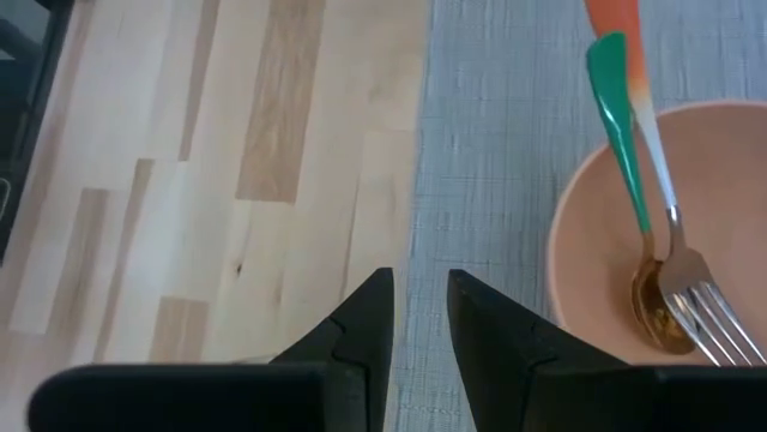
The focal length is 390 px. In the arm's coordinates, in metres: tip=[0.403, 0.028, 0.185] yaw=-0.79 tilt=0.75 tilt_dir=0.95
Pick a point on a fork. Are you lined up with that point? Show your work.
Fork: pixel (717, 346)
Going straight down, the gripper lands at: (438, 331)
Offset right in the image ≈ 0.139 m
Offset up in the image ≈ -0.011 m
Image right, in the arm's axes = (cos(yaw), sin(yaw)) = (cos(-0.79), sin(-0.79)) = (0.704, -0.710)
Image up, in the arm's axes = (-sin(yaw), cos(yaw)) = (0.710, 0.704)
Move = offset right · image right + offset up · image up = 0.139 · (0.704, -0.710) + (-0.011) · (0.710, 0.704) = (0.090, -0.106) m
New position = tip + move = (0.403, 0.028) + (0.090, -0.106) = (0.493, -0.078) m
Distance to move = √(0.090² + (-0.106)²) = 0.139 m
Lined up (within 0.02 m)? 0.139 ≥ 0.02, so no
